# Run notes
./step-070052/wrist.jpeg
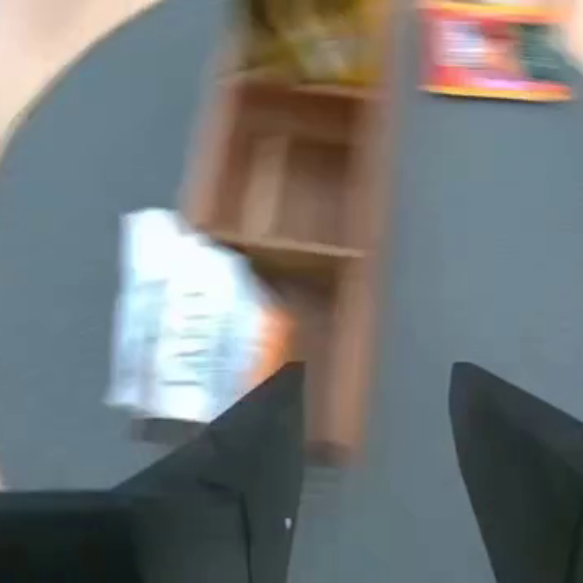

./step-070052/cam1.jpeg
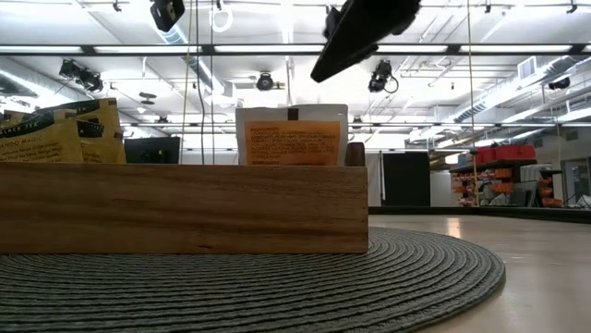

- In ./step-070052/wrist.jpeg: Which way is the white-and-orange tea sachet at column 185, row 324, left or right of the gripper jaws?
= left
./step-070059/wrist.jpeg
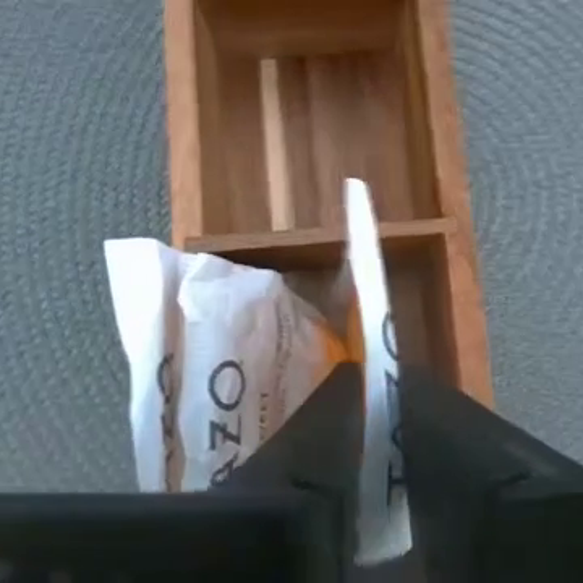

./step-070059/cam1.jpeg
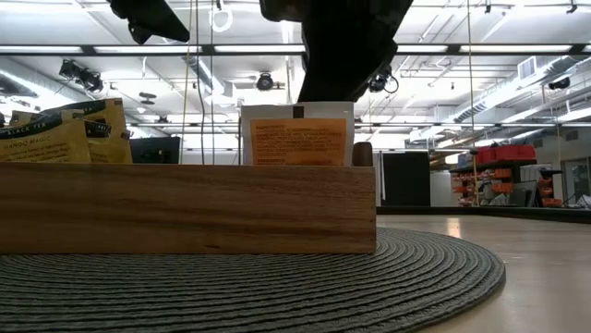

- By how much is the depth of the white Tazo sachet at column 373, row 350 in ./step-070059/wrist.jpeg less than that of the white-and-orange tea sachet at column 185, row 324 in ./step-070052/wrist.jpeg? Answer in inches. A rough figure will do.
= 4
